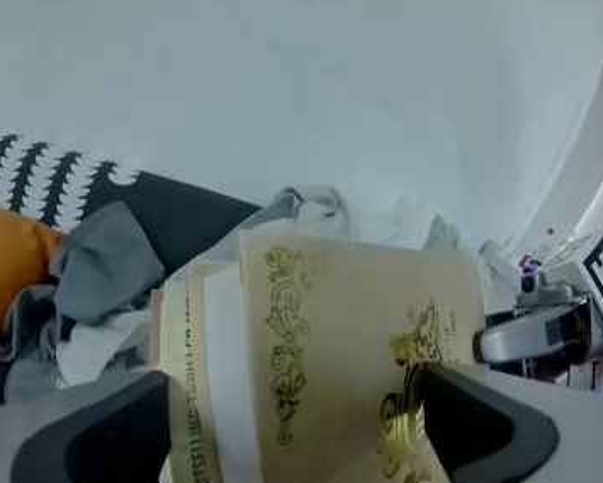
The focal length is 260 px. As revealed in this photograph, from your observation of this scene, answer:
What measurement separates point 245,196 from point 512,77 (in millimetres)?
778

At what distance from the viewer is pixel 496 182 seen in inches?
26.99

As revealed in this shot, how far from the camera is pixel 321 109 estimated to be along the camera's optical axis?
0.452m

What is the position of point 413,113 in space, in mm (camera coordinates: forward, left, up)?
(504, -247, 282)

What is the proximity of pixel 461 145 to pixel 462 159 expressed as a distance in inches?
1.60

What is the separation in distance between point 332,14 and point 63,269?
0.597 metres

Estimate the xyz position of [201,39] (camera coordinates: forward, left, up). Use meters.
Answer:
(0.337, 0.162, 0.329)

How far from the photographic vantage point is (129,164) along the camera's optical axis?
1.292ft

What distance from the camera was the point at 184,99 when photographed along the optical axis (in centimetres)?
37.7

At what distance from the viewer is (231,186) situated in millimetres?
476

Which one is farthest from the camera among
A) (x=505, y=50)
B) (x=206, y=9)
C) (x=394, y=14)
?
(x=505, y=50)

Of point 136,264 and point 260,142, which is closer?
point 136,264

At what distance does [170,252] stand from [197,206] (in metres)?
0.096

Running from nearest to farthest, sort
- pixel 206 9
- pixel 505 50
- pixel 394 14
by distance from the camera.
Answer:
pixel 206 9 → pixel 394 14 → pixel 505 50

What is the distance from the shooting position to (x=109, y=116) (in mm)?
349

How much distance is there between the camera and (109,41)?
290 millimetres

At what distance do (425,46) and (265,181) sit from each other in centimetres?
44.5

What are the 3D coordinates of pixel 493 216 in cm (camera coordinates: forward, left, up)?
(75.6, -65.3, 8.3)

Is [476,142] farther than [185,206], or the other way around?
[476,142]

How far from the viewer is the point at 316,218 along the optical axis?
1.313 ft

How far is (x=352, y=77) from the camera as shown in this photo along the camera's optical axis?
434mm

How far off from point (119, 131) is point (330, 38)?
0.407 m
